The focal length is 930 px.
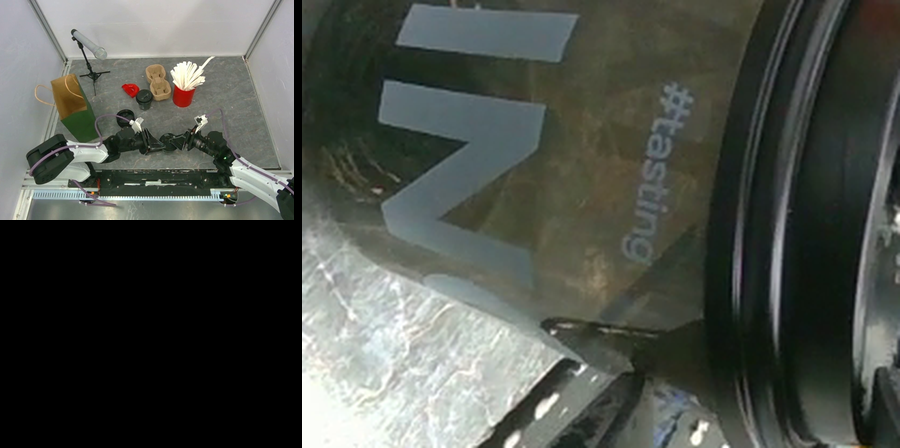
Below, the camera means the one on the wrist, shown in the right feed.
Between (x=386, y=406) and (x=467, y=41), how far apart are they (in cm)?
9.5

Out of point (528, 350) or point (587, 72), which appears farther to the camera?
point (528, 350)

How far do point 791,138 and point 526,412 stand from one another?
16.4 cm

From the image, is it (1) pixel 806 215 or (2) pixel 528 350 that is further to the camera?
(2) pixel 528 350

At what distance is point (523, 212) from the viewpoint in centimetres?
14.2

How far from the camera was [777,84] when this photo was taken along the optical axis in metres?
0.119

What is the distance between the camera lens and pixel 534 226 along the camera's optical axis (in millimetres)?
142

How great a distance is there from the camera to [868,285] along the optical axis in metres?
0.124

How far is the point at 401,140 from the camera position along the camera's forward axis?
0.511ft

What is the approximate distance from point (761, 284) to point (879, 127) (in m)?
0.026

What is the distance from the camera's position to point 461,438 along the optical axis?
0.237m

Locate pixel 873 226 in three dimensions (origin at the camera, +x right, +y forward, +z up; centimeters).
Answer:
(3.6, 12.0, 0.0)

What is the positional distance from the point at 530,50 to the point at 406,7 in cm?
3.0

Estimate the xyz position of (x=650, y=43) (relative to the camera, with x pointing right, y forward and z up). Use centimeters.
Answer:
(0.7, 13.1, 2.5)

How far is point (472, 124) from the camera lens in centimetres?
14.6

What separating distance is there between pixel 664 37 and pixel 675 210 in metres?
0.024

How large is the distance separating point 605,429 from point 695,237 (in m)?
0.028

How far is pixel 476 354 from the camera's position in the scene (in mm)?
236

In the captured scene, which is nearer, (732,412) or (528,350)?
(732,412)

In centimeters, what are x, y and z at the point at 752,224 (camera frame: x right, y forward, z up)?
(2.0, 12.0, 0.0)

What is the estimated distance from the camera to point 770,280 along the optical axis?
119 mm
